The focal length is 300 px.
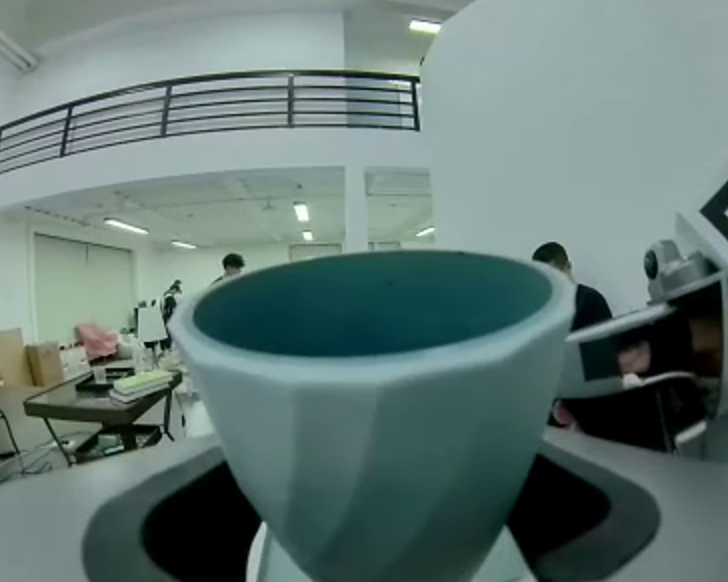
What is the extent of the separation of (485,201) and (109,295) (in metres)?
7.279

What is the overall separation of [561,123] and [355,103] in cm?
260.4

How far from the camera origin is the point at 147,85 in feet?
9.334

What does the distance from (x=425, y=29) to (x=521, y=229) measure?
4871 mm

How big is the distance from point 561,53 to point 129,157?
160.82 inches

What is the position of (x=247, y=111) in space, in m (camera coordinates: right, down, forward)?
(-1.377, -2.084, 3.092)

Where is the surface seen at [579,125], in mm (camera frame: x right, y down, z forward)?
(1114, -862, 1241)

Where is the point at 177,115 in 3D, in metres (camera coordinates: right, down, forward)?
(-2.239, -2.068, 2.976)

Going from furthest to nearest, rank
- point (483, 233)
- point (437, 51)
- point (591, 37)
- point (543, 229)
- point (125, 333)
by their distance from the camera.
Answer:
point (125, 333) > point (437, 51) > point (483, 233) > point (543, 229) > point (591, 37)

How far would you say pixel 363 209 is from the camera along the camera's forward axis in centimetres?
313.0

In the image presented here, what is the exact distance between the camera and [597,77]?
41.48 inches

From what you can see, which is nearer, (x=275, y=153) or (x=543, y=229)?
(x=543, y=229)

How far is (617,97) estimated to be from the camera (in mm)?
982

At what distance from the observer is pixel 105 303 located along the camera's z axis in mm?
5352

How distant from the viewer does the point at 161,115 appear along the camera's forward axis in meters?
2.942

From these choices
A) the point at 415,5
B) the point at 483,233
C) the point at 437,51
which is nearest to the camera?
the point at 483,233

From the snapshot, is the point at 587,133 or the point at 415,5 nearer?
the point at 587,133

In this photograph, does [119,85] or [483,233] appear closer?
[483,233]

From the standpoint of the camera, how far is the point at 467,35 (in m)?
2.092

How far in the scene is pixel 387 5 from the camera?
10.512 feet

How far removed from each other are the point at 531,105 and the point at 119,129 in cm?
434.1

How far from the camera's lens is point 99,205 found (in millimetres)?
3706

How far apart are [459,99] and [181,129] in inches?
121.36
